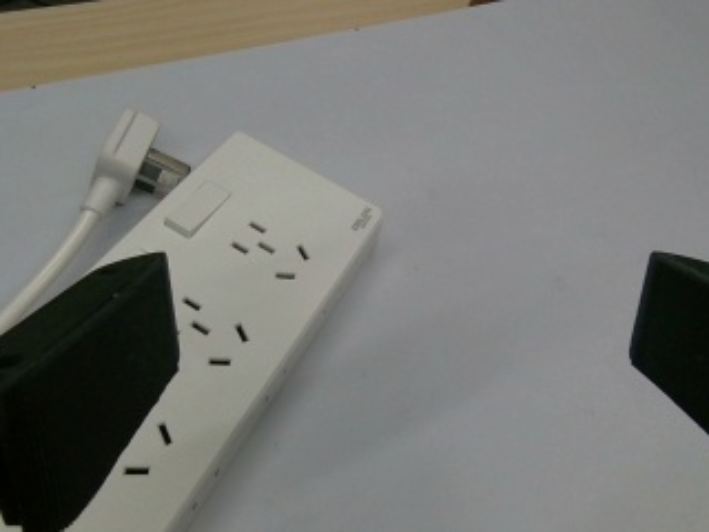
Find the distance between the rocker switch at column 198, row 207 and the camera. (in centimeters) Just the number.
21.2
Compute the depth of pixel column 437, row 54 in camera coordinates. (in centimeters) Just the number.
32.7
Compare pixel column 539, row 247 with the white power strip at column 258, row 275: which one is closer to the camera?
white power strip at column 258, row 275
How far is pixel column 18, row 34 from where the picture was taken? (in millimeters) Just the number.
310
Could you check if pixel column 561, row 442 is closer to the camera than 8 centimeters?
no
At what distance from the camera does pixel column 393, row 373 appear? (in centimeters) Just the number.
21.3
